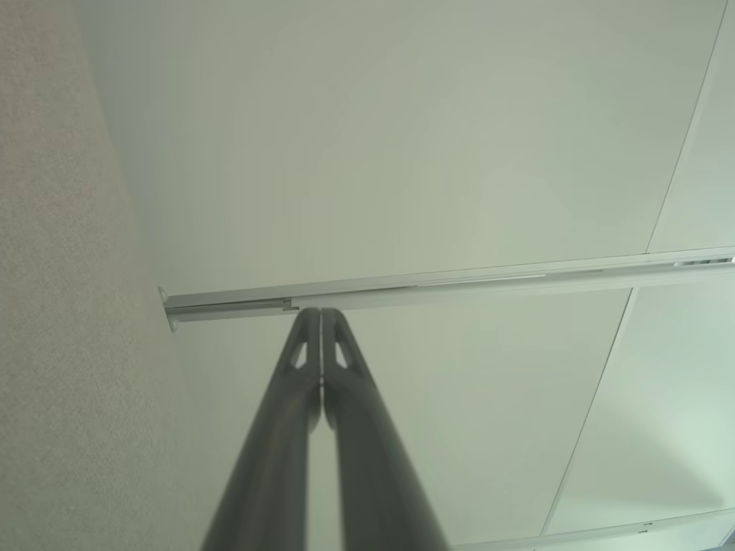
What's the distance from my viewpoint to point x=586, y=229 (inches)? 28.8 in.
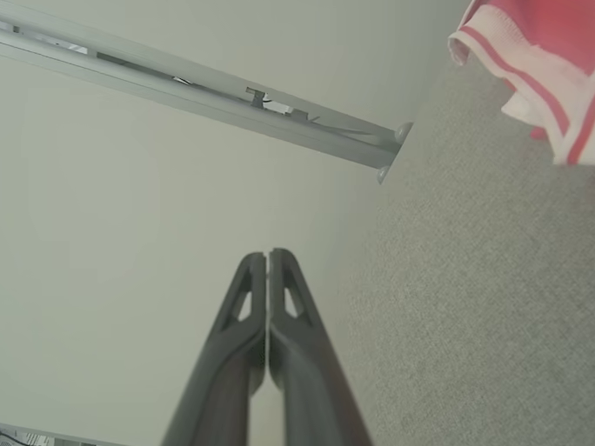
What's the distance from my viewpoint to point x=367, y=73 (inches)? 25.0 in.
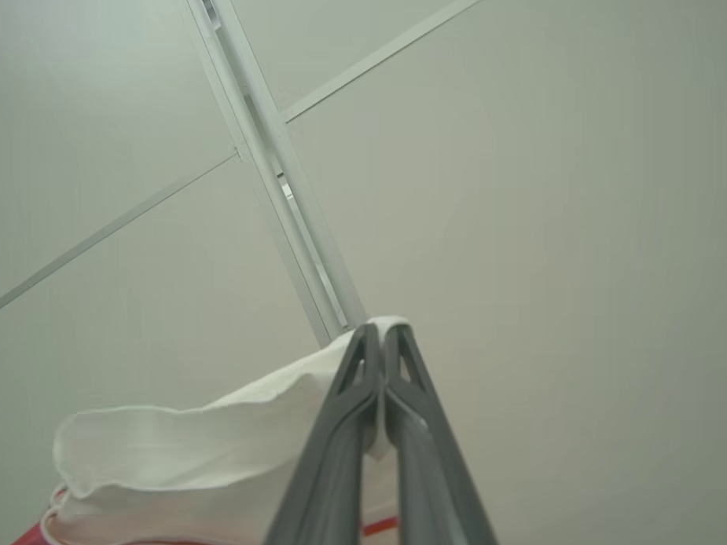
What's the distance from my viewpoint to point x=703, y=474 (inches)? 14.8 in.
